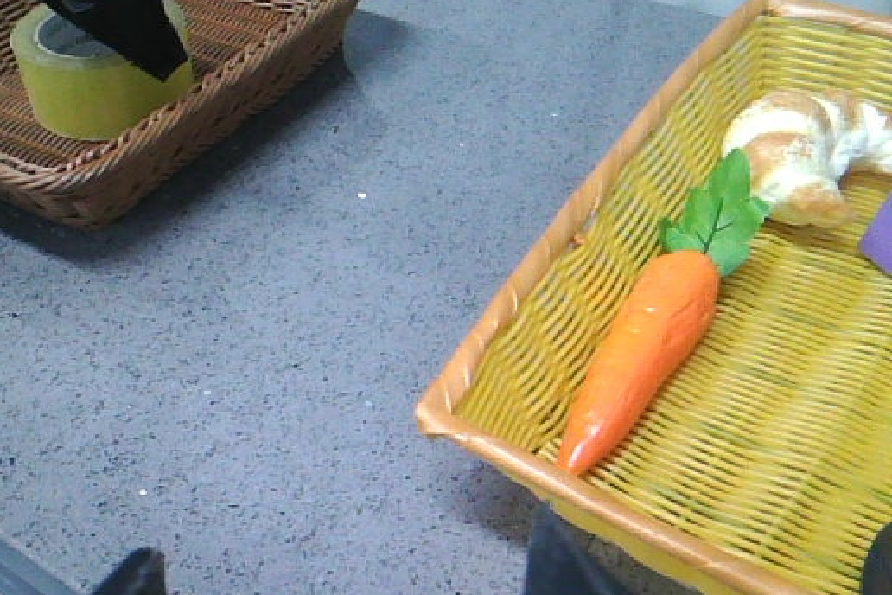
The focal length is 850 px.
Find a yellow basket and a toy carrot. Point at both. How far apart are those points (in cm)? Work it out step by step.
Yellow basket: pixel (747, 490), depth: about 36.1 cm
Toy carrot: pixel (668, 313), depth: about 38.8 cm
Gap in the image plane: about 7.9 cm
Depth gap = 38.8 - 36.1 = 2.7 cm
Total distance = sqrt(gap in the image plane^2 + depth gap^2) = sqrt(7.9^2 + 2.7^2) = 8.3 cm
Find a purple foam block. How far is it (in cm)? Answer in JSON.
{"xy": [875, 244], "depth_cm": 44.0}
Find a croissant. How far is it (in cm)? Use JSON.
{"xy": [801, 139], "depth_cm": 44.2}
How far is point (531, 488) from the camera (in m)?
0.31
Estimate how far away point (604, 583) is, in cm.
9.6
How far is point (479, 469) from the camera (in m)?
0.38
